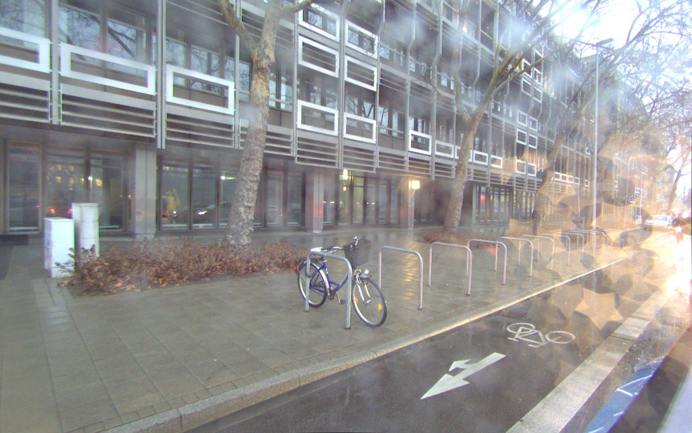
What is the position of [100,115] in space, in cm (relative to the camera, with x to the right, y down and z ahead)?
(-722, -279, 1071)

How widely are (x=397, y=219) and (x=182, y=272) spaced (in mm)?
22451

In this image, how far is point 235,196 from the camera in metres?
8.55

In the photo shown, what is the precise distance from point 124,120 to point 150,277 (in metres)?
6.13

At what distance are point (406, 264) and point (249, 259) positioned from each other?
397 cm

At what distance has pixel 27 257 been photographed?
816 centimetres

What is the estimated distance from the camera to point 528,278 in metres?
8.12

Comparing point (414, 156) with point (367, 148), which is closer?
point (367, 148)

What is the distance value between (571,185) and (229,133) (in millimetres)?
41941

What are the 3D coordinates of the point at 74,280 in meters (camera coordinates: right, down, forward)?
(-4.41, 1.09, 5.91)

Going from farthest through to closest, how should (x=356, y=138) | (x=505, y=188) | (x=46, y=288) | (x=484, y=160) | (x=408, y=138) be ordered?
(x=505, y=188) → (x=484, y=160) → (x=408, y=138) → (x=356, y=138) → (x=46, y=288)

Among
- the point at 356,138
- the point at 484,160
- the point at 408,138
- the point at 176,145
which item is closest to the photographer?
the point at 176,145

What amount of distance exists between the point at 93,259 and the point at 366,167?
12966 mm

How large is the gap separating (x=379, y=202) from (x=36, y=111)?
1820cm

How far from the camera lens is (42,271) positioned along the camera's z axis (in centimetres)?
672

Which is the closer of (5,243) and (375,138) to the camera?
(5,243)

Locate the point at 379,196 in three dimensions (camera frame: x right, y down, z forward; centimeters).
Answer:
(258, -105, 2411)

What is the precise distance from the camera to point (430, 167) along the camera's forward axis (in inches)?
818

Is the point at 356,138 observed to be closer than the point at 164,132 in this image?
No

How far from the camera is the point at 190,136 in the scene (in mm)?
12545

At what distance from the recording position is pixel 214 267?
22.6 ft

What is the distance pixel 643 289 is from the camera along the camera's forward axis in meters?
7.25

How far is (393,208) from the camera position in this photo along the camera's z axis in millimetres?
28038
